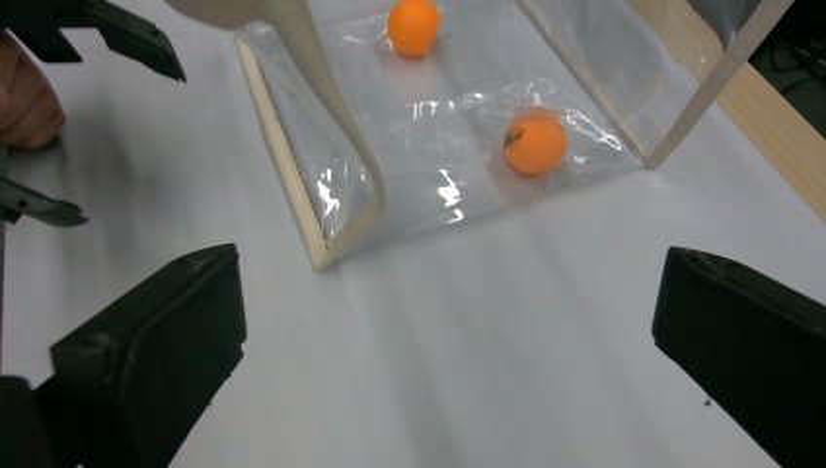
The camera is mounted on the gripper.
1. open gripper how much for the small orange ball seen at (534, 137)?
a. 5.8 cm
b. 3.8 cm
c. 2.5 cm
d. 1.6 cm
b
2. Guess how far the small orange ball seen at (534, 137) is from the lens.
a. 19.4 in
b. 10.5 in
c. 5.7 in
b
